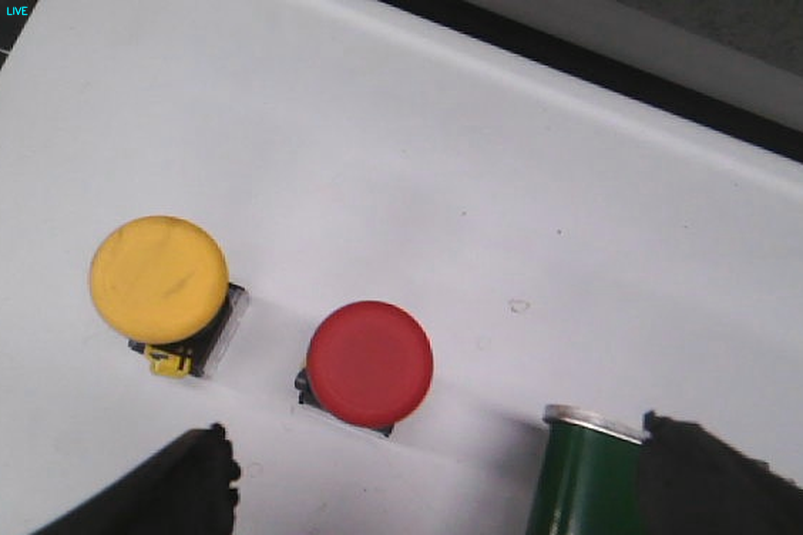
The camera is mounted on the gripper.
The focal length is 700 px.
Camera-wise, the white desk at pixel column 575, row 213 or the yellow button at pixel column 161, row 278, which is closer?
yellow button

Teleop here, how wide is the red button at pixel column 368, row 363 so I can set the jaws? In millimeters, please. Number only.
39

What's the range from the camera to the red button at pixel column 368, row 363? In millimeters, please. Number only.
211

